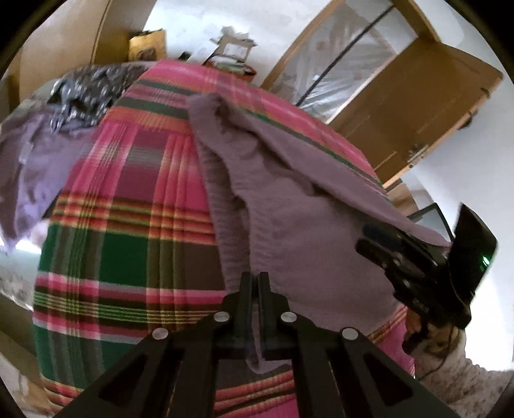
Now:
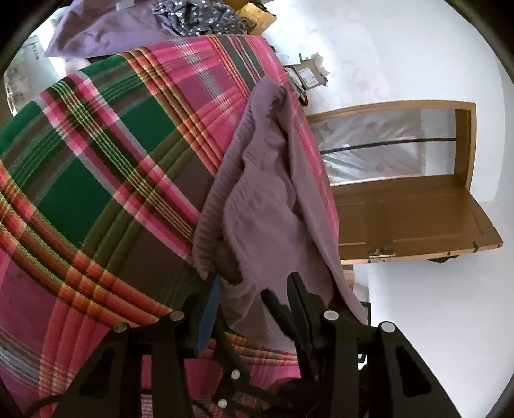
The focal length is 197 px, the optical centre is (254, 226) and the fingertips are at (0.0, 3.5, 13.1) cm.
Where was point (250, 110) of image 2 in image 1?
[201, 142]
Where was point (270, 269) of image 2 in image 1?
[332, 271]
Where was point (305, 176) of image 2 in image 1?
[302, 152]
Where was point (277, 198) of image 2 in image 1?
[294, 199]
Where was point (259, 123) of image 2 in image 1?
[220, 146]
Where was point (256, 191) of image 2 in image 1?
[271, 217]
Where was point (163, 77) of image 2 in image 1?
[99, 202]
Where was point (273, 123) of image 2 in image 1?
[234, 131]
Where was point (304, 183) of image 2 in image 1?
[305, 161]
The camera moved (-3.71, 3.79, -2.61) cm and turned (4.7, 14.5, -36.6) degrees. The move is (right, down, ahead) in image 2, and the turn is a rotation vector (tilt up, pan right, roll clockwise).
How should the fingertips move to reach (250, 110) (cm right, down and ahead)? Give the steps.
Same point in image 1: (201, 142)
Lens distortion: large, but it has little effect on this depth
Without the rotation = (201, 142) rotated by (-4.7, -14.5, 36.6) degrees = (210, 124)
Shift in x = 210 - 250 = -40 px
Pixels from centre = 210 - 254 = -44 px
Depth = (focal length * move right - pixels from centre * move ahead) / shift = (197 * (-3.71) - (-44) * (-2.61)) / (-40) = (-730.87 - 114.84) / (-40) = -845.71 / (-40) = 21.1 cm
Right of the camera ~ -0.6 cm
Down from the camera ~ -14.1 cm
Offset = (right, down, depth) - fingertips = (-0.6, -14.1, 21.1) - (0.0, 3.5, 13.1) = (-0.6, -17.6, 8.0) cm
If I closed now, would that point be between the fingertips? no
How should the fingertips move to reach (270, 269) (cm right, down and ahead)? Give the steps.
Same point in image 1: (332, 271)
Lens distortion: too large to triangulate
Depth by eye ~ 22.3 cm
Right of the camera = (x - centre x) * depth / focal length = (270 - 254) * 22.3 / 197 = 1.8 cm
Down from the camera = (y - centre y) * depth / focal length = (269 - 226) * 22.3 / 197 = 4.9 cm
Offset = (right, down, depth) - fingertips = (1.8, 4.9, 22.3) - (0.0, 3.5, 13.1) = (1.8, 1.4, 9.2) cm
If I closed now, would that point be between the fingertips? no
